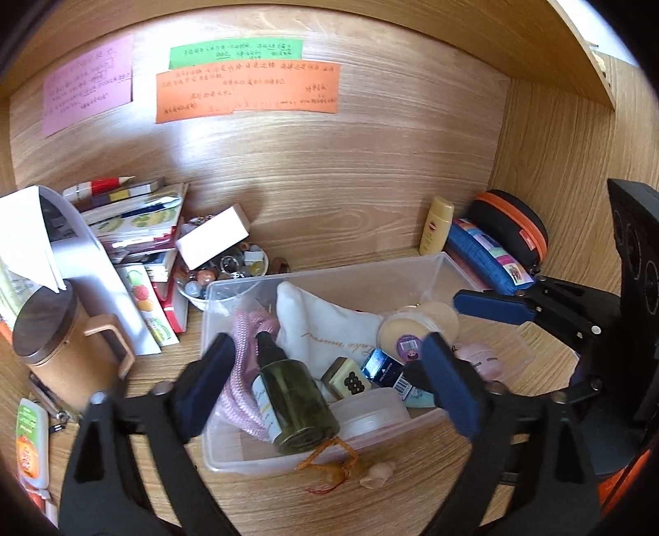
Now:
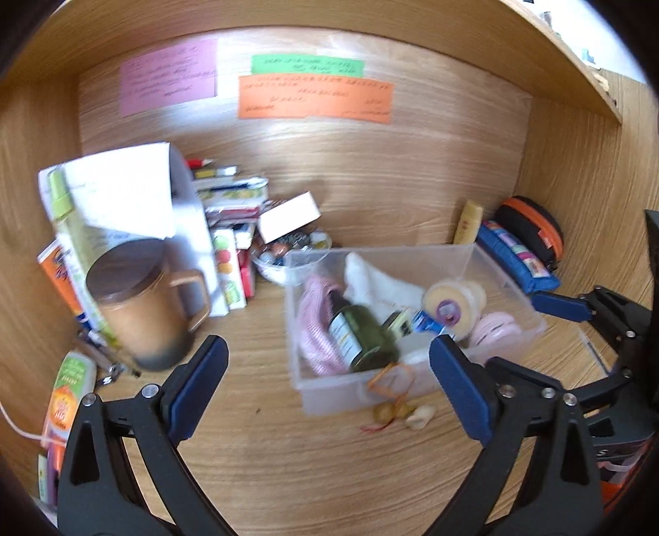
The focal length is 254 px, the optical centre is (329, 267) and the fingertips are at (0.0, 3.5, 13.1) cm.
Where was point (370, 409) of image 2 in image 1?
[316, 467]
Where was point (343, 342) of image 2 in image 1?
[265, 412]
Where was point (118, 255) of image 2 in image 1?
[37, 303]
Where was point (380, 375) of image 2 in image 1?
[313, 456]
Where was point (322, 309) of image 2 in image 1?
[246, 359]
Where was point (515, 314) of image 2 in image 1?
[495, 343]
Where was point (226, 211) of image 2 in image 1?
[131, 244]
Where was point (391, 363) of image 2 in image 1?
[325, 441]
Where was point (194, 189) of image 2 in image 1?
[87, 226]
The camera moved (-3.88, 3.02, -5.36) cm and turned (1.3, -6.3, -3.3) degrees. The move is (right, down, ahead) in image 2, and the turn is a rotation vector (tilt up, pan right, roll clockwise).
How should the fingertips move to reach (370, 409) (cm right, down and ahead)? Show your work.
Same point in image 1: (316, 467)
Lens distortion: too large to triangulate
Depth ≈ 20.6 cm
Right of the camera ≈ 3.8 cm
Down from the camera ≈ 13.1 cm
From the fingertips = (right, down, depth) − fingertips = (3.8, 13.1, 20.6) − (0.0, 3.5, 13.1) = (3.8, 9.6, 7.5) cm
Between the fingers? no
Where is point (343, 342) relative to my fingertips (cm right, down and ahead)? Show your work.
Same point in image 1: (265, 412)
Lens distortion: too large to triangulate
Depth ≈ 18.2 cm
Right of the camera ≈ 1.0 cm
Down from the camera ≈ 5.6 cm
From the fingertips = (right, down, depth) − fingertips = (1.0, 5.6, 18.2) − (0.0, 3.5, 13.1) = (1.0, 2.1, 5.1) cm
Between the fingers? no
